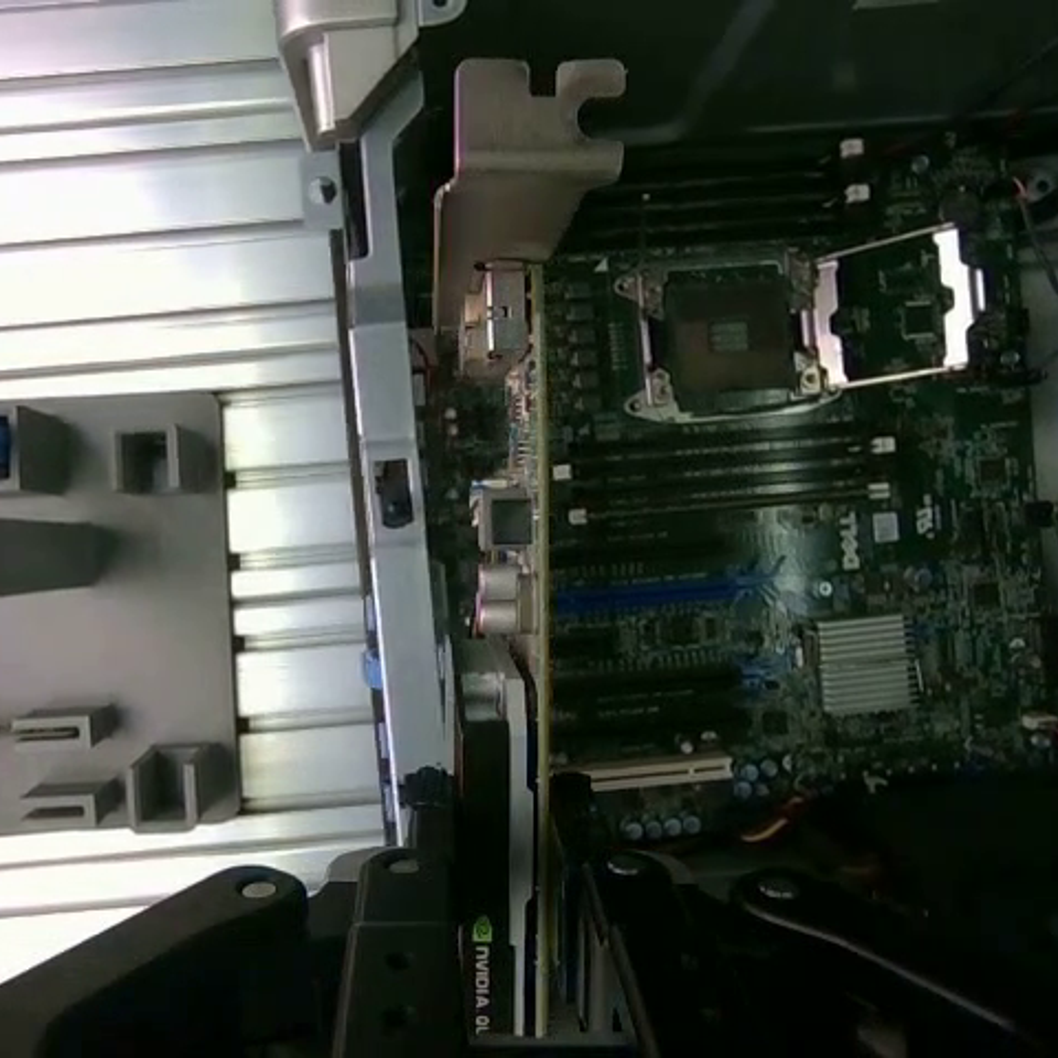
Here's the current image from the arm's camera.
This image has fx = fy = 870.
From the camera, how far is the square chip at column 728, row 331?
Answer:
approximately 15.9 in
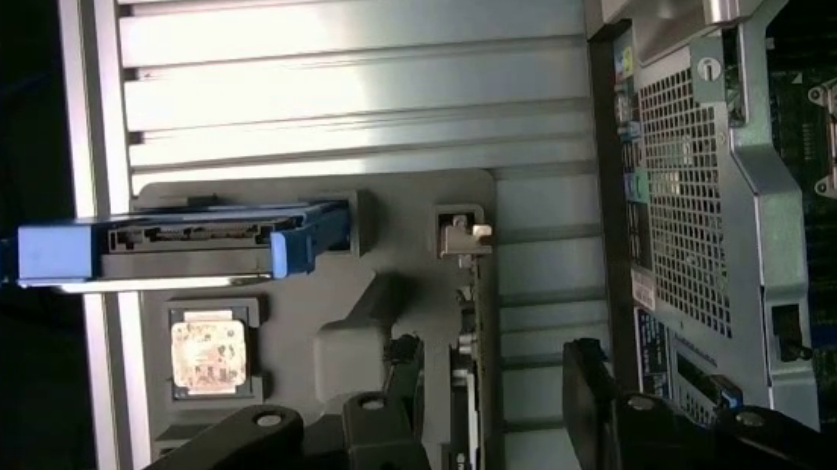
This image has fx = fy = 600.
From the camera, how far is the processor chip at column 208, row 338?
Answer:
approximately 13.8 in
